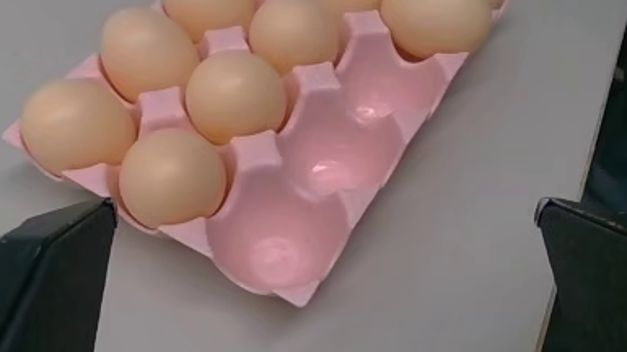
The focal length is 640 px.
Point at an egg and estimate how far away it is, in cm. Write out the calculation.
Location: (77, 126)
Edges: (20, 133), (129, 114)
Span in the image = sqrt((129 - 20)^2 + (133 - 114)^2) = 111 px
True span: about 4.0 cm
Distance = focal length * true span / span in the image = 640 * 4.0 / 111 = 23.1 cm
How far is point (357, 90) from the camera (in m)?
0.284
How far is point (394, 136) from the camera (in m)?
0.246
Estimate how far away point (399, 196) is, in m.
0.266
